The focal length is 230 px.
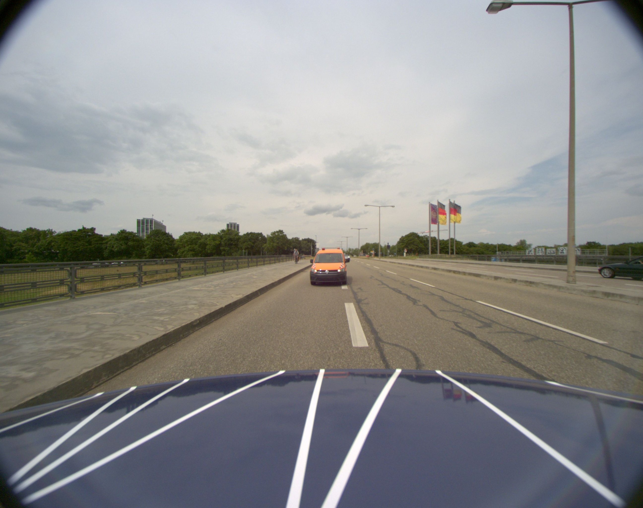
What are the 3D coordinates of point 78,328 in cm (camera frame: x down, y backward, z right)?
(144, -454, -492)

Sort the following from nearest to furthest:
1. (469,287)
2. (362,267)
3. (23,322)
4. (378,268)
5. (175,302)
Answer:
1. (23,322)
2. (175,302)
3. (469,287)
4. (378,268)
5. (362,267)

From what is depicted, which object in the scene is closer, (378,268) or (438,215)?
(378,268)

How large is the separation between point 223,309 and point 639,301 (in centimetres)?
1101

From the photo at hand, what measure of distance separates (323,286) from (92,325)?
7.99m

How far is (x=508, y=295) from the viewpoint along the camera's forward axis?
27.3 feet

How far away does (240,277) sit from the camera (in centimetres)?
1332

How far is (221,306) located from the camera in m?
6.52

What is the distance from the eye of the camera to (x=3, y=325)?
4.59 meters

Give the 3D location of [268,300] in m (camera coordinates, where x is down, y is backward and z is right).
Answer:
(1.60, -8.30, -2.00)

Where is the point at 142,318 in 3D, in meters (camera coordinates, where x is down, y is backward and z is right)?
(1.43, -5.18, -4.15)

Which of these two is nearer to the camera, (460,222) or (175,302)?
(175,302)

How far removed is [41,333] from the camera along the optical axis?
13.7ft

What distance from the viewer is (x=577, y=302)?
22.6 ft

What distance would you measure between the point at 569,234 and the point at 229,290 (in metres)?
12.8

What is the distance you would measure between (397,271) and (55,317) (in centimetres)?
1844

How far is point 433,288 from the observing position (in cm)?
1021

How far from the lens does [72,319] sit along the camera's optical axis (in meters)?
5.11

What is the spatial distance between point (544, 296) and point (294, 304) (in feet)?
28.1

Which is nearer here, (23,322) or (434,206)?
(23,322)

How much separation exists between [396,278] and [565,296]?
7.47 metres

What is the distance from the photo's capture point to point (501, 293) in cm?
868

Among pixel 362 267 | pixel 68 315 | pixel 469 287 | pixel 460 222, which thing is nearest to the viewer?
pixel 68 315
